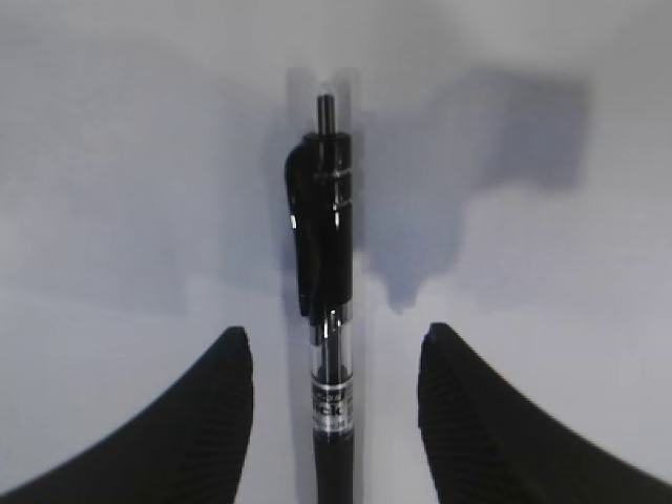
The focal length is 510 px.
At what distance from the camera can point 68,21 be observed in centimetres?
11.5

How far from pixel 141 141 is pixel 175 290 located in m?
0.040

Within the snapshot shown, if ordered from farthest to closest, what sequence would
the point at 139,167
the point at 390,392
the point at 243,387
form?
the point at 390,392
the point at 139,167
the point at 243,387

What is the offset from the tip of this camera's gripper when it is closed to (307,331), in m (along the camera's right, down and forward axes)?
(-0.007, 0.002, 0.023)

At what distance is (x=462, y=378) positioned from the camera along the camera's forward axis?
0.091 metres

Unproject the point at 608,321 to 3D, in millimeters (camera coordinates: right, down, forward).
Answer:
(76, 25, 146)

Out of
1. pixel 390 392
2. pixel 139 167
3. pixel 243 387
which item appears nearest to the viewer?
pixel 243 387

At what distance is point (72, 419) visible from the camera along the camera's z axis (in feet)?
0.495

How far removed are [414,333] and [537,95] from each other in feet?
0.230

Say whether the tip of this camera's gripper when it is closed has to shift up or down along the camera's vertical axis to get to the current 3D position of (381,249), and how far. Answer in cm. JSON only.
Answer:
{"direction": "up", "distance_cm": 2.1}

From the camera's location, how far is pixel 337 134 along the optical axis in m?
0.120

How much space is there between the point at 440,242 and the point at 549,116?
41 mm

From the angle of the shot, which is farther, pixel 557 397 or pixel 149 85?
pixel 557 397

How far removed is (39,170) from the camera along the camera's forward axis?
0.413ft

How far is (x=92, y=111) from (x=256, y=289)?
0.059m

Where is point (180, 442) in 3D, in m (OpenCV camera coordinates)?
(-0.022, 0.030, 0.073)

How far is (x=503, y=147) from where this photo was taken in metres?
0.128

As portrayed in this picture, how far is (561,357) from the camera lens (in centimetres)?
15.0

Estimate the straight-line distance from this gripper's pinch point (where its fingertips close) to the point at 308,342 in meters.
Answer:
0.026

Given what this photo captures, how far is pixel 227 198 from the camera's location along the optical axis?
13.0 cm

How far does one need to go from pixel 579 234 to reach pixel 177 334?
0.111 metres

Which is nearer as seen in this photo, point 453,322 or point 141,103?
point 141,103

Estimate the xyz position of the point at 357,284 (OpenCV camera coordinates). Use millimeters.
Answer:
(5, 14, 140)

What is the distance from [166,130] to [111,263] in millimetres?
38

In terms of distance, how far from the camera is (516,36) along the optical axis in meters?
0.120

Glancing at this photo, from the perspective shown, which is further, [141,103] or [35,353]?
[35,353]

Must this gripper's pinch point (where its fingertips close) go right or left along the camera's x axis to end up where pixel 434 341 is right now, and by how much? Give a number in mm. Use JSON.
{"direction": "right", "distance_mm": 21}
